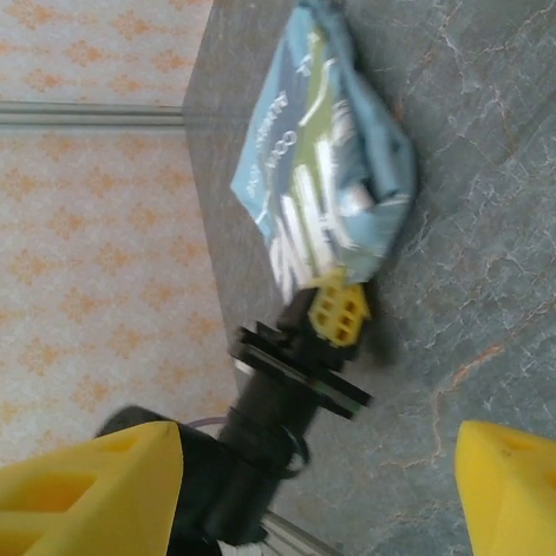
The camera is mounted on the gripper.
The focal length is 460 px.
What's the camera depth reading for the light blue cloth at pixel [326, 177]?
Answer:
Approximately 13.1 inches.
The light blue cloth sideways from the fingers: how far?
Answer:
Estimate: 0.3 inches to the right.
